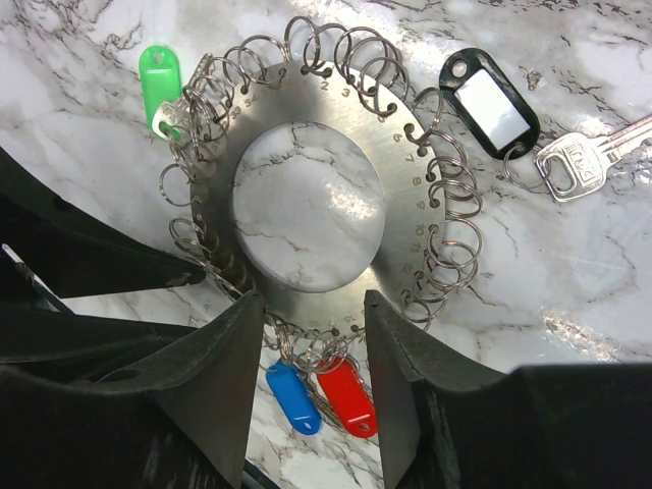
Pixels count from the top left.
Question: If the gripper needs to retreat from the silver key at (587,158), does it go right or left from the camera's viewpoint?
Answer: Left.

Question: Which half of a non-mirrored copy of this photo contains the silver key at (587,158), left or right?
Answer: Right.

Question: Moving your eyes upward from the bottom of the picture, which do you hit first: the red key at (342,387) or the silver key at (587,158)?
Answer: The red key.

